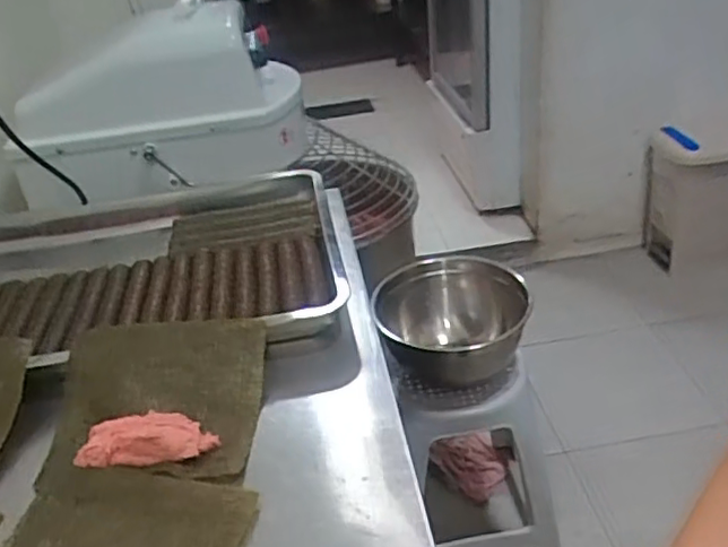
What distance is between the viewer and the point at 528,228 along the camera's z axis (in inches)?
97.46

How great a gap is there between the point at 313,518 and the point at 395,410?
0.143 m

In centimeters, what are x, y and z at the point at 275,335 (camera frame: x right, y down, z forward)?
(-9.8, 6.8, 78.3)

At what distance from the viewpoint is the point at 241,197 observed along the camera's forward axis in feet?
3.541

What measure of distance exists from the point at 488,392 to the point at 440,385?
8.4 centimetres

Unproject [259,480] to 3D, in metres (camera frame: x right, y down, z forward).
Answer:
(-0.091, 0.181, 0.617)

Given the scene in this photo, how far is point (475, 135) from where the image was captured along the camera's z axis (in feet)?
7.107

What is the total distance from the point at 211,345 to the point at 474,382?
59.0 centimetres

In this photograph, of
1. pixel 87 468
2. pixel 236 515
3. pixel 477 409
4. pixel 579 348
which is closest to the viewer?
pixel 236 515

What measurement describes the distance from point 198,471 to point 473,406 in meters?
0.658

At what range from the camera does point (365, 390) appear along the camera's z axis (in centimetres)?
70.9

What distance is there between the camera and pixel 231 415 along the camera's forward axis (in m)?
0.694

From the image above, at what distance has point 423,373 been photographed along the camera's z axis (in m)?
1.165

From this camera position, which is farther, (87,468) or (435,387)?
(435,387)

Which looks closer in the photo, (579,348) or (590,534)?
(590,534)

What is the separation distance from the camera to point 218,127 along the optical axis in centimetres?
123.0

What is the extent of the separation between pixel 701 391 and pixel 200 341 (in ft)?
5.514

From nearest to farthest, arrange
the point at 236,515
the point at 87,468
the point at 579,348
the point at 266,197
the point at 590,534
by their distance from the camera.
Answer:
1. the point at 236,515
2. the point at 87,468
3. the point at 266,197
4. the point at 590,534
5. the point at 579,348

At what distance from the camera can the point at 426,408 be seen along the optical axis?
1186mm

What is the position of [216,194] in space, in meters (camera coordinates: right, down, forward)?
(-0.229, -0.122, 1.099)

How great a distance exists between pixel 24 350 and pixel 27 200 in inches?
21.88

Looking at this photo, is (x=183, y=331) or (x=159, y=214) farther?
(x=159, y=214)

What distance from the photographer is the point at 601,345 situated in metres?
1.954
